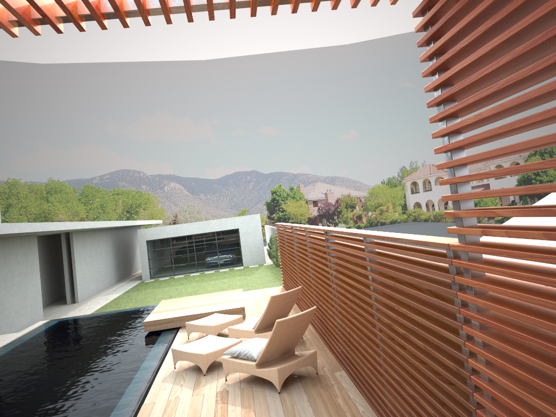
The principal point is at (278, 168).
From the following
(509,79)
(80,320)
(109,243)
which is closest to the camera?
(509,79)

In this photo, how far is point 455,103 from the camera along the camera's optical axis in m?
2.52

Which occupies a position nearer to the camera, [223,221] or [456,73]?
[456,73]

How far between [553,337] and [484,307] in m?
0.40

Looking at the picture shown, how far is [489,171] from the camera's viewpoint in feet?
6.81

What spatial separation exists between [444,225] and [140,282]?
30.2 m

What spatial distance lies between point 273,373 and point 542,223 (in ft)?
32.9

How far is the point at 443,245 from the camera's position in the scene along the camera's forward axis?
2.62 meters

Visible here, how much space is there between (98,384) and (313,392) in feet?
10.5

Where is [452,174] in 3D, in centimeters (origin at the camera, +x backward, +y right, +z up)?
(-250, 91, -3)

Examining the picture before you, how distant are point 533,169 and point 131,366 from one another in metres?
7.04

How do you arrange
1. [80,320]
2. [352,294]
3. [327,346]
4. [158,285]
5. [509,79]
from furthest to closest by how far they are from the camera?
1. [158,285]
2. [80,320]
3. [327,346]
4. [352,294]
5. [509,79]

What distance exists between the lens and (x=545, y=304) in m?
1.80

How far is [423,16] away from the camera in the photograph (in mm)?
2612

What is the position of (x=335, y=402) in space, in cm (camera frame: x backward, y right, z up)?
(-497, 60, -243)

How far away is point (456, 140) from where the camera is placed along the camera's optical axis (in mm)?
2335

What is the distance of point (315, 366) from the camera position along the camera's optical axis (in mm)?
5868

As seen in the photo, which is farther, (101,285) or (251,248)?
(251,248)

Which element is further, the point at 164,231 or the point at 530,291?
the point at 164,231

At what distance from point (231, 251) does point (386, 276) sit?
77.3ft

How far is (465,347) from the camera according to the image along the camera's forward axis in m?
2.59

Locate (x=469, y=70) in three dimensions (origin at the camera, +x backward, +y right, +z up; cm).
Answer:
(-225, 90, 46)

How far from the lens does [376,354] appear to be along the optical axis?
4390 millimetres
